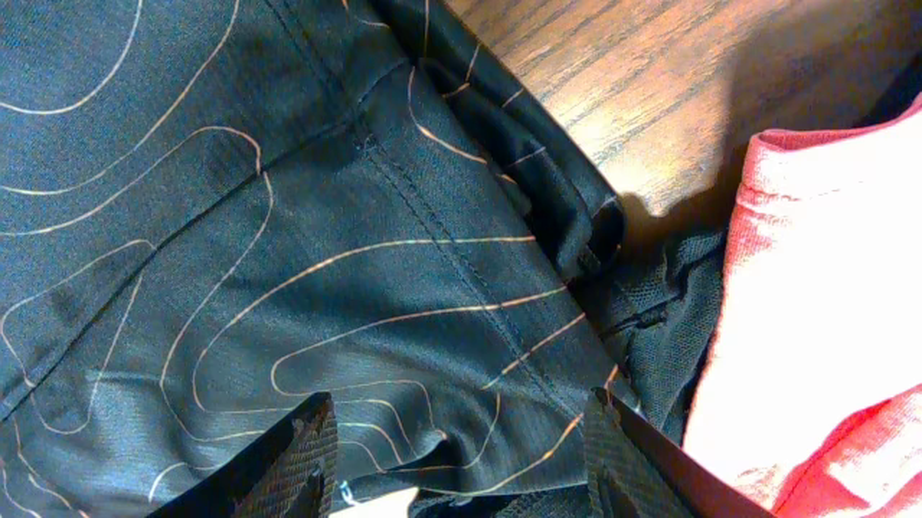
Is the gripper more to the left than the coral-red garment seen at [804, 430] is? yes
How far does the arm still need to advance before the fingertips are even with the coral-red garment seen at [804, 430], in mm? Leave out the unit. 56
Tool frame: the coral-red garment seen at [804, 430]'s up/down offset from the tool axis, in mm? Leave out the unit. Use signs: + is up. -56
